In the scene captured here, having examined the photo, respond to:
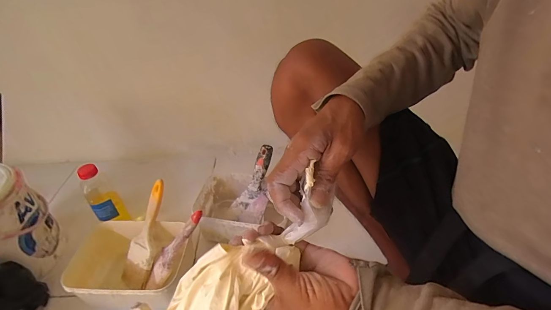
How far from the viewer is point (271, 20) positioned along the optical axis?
0.60 meters

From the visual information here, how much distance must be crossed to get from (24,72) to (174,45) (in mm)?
328

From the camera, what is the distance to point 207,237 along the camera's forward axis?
0.63 meters

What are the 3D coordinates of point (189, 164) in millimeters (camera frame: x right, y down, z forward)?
(-251, 27, 854)

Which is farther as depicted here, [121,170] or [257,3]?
[121,170]

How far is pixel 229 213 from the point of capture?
649 millimetres

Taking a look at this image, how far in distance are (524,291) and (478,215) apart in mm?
74

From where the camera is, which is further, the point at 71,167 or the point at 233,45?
the point at 71,167

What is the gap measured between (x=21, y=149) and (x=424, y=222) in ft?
3.20

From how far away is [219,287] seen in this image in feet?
0.86

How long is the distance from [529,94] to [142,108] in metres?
0.77

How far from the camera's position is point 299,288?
0.807 feet

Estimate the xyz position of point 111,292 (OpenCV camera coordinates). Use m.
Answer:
(-0.263, 0.222, 0.470)

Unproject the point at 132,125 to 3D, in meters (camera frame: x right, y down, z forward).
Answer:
(-0.402, -0.082, 0.819)

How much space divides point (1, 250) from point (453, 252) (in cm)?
70.7

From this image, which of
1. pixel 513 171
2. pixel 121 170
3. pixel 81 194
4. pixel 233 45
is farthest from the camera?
pixel 121 170

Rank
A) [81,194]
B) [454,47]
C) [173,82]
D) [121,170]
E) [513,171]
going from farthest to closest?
1. [121,170]
2. [81,194]
3. [173,82]
4. [454,47]
5. [513,171]

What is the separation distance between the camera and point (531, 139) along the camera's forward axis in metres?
0.23

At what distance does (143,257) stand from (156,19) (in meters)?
0.42

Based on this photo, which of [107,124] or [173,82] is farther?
[107,124]

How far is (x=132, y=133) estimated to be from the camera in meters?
0.85

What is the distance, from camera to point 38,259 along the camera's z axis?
0.57m

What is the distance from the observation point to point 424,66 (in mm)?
352
